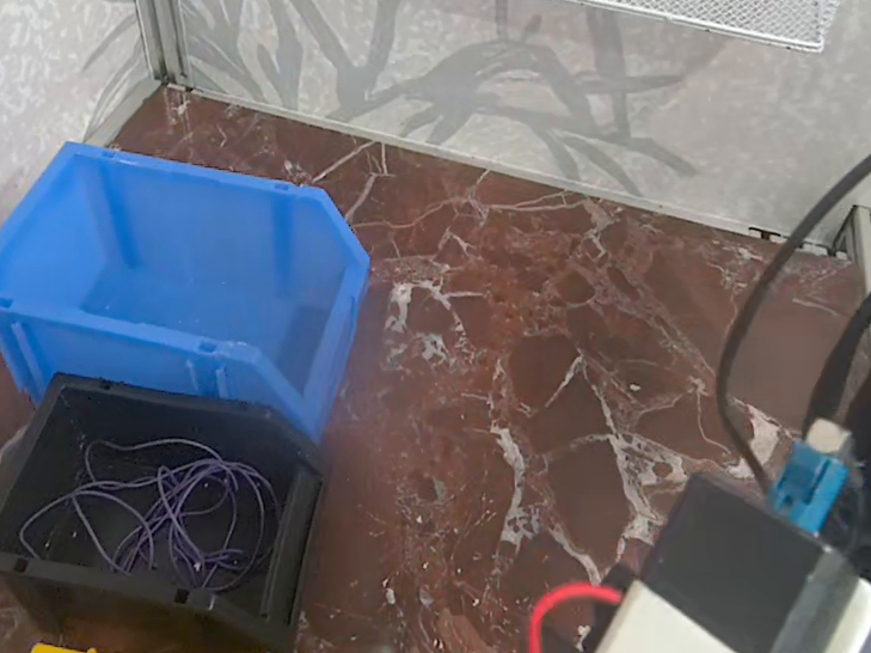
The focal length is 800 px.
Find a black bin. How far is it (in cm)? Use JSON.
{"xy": [93, 414], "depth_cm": 52.0}
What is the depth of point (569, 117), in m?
0.81
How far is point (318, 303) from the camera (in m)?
0.65
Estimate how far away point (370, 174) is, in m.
0.78
